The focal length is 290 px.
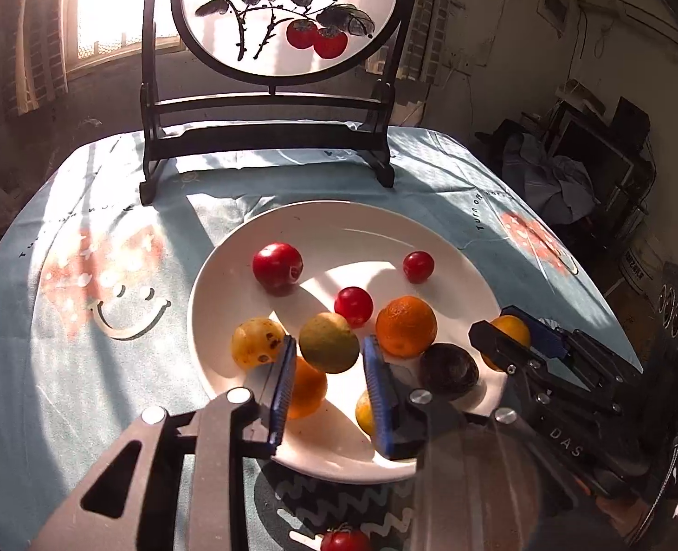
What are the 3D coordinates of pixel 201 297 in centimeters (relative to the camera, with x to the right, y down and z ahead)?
(-9.9, 1.6, 18.8)

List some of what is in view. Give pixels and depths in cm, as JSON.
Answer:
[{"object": "white plate", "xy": [235, 273], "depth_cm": 22.5}, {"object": "small greenish-yellow fruit", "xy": [328, 342], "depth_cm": 12.3}]

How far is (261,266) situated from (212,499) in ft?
0.612

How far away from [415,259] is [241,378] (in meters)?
0.183

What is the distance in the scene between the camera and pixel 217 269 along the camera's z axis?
21.1cm

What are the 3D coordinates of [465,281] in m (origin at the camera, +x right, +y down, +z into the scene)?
(0.124, 0.007, 0.262)

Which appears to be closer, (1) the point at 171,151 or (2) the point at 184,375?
(2) the point at 184,375

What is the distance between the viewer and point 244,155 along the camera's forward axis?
0.404 meters

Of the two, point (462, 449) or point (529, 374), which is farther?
point (529, 374)

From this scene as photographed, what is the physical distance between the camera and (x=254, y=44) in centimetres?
26.6

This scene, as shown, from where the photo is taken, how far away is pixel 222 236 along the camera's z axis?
271 mm

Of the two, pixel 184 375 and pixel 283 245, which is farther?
pixel 283 245

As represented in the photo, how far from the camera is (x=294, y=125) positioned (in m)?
0.368

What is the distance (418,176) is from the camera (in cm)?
43.4

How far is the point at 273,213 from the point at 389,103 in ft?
0.853

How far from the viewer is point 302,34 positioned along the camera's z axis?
0.866 feet

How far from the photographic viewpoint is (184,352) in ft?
0.611

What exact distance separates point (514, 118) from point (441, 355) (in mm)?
1480
